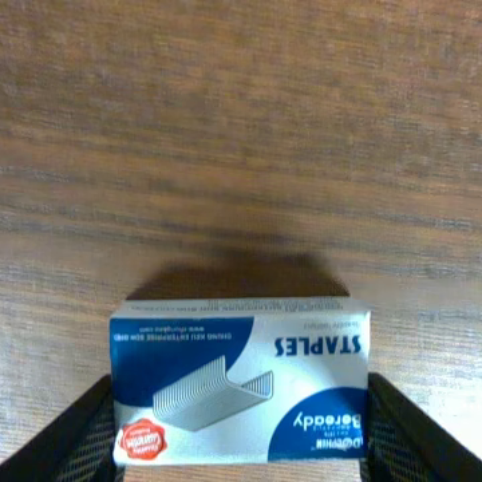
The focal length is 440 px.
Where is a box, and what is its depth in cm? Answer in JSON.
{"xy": [241, 370], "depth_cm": 8.3}
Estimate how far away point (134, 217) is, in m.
0.095
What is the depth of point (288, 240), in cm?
9.7
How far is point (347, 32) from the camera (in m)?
0.092
